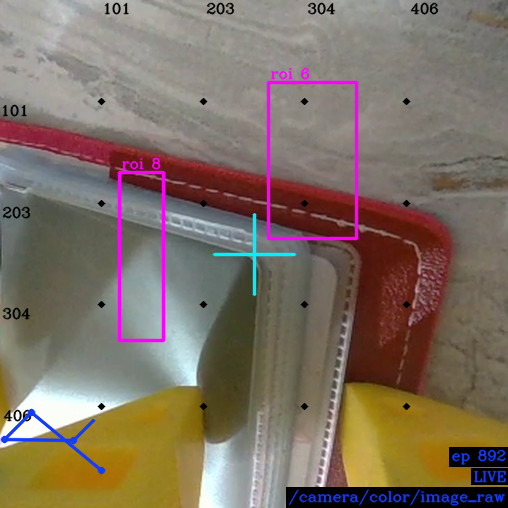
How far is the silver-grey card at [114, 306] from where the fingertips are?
33 millimetres.
